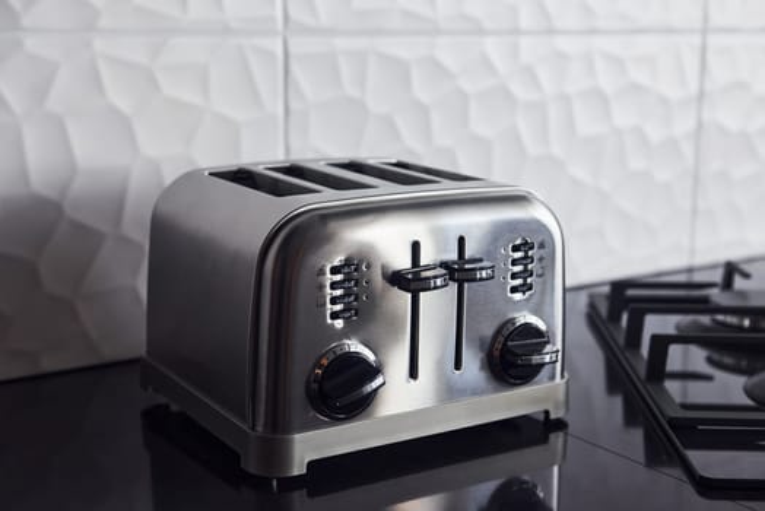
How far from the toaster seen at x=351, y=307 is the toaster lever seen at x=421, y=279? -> 55 mm
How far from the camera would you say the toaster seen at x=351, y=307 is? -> 1181 mm
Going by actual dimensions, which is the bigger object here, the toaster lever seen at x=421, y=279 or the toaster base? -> The toaster base
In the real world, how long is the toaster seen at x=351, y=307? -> 304 mm
